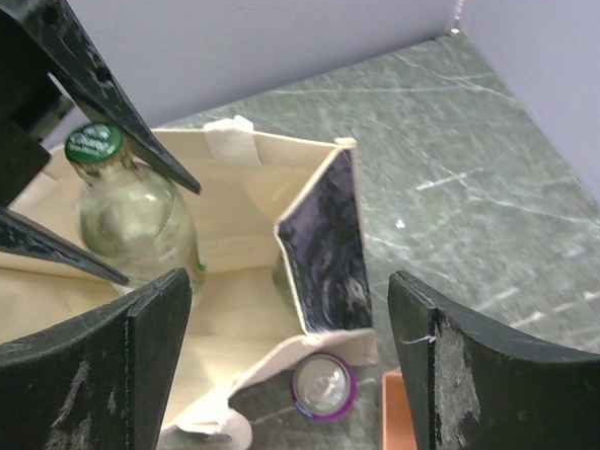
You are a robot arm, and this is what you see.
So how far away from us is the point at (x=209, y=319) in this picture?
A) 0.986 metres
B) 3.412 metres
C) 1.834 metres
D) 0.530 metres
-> D) 0.530 metres
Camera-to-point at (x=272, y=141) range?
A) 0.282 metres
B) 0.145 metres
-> A) 0.282 metres
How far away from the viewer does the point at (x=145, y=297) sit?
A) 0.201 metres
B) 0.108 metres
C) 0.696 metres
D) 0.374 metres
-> B) 0.108 metres
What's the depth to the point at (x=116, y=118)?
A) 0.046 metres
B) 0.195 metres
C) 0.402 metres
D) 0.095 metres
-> B) 0.195 metres
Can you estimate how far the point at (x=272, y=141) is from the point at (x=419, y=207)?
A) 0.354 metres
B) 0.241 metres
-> A) 0.354 metres
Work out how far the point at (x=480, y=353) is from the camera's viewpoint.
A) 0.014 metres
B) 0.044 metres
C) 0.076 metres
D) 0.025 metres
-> C) 0.076 metres
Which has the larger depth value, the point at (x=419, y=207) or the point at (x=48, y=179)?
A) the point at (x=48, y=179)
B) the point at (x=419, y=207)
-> B) the point at (x=419, y=207)
